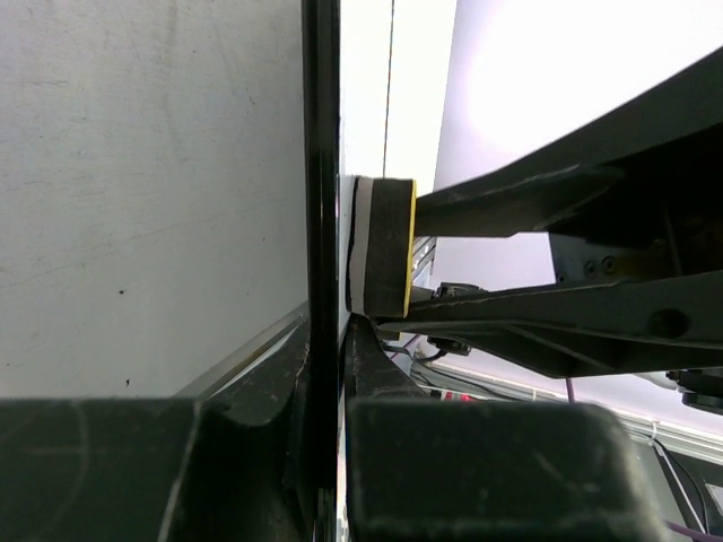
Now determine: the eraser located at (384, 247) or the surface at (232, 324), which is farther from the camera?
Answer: The surface at (232, 324)
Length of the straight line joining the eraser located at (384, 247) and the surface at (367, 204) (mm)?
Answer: Roughly 12 millimeters
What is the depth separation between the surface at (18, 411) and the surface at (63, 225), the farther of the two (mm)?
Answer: Roughly 130 millimeters
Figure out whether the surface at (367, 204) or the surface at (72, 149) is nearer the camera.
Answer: The surface at (367, 204)
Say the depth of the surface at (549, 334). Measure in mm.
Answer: Roughly 141 millimeters
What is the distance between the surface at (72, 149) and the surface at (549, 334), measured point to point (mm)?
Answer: Roughly 179 millimeters
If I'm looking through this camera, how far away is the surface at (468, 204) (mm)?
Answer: Roughly 142 millimeters
